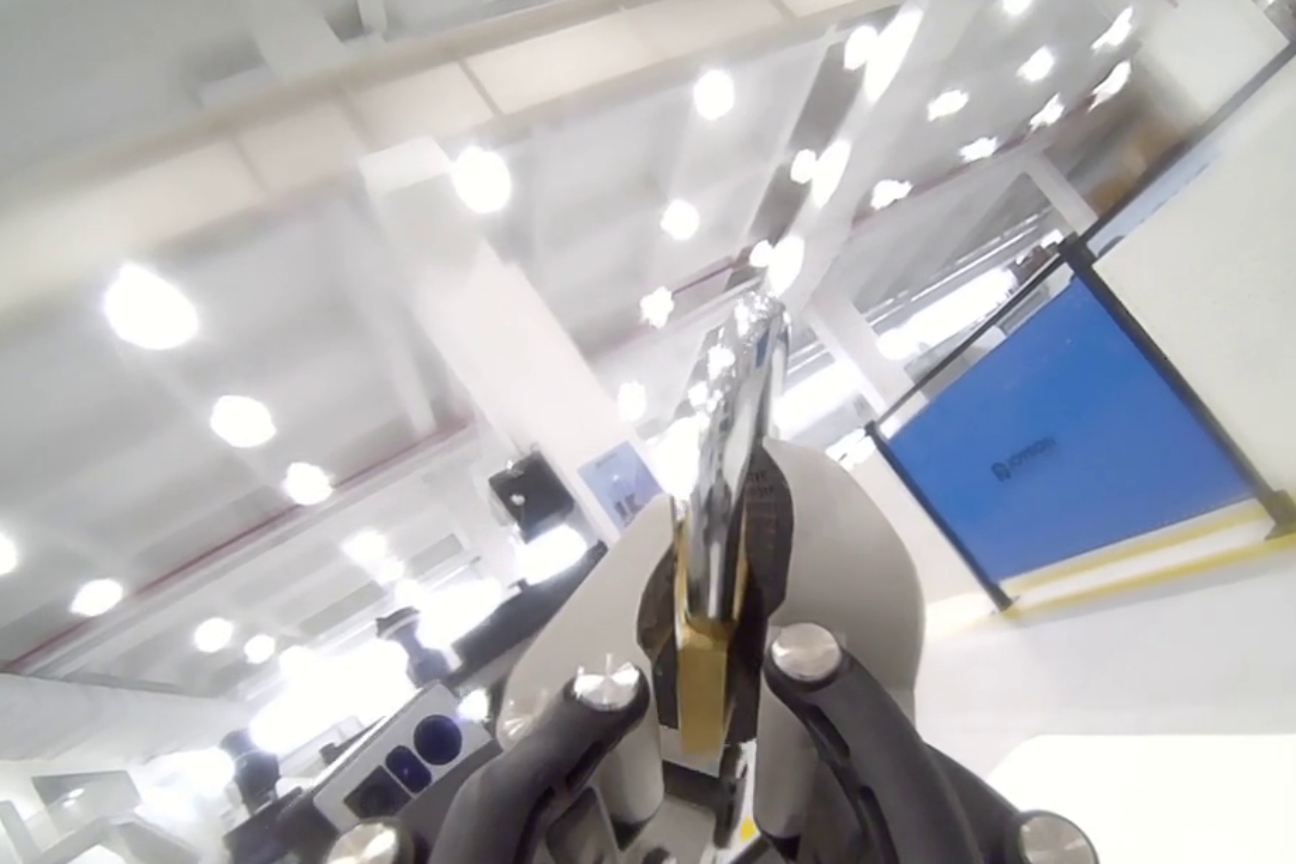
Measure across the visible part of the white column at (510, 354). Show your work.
Real size ~ 170.7 cm
Opposite edges: (371, 159), (595, 474)
Size in pixels = sqrt((595 - 371)**2 + (474 - 159)**2) = 387 px
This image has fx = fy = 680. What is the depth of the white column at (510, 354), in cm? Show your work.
Distance from the camera = focal length * real size / size in pixels = 680 * 170.7 / 387 = 299.9 cm
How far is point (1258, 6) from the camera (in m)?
5.610
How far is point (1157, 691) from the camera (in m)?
1.876
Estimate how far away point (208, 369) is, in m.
3.913
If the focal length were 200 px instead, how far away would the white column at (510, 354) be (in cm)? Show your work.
Distance from the camera = focal length * real size / size in pixels = 200 * 170.7 / 387 = 88.2 cm
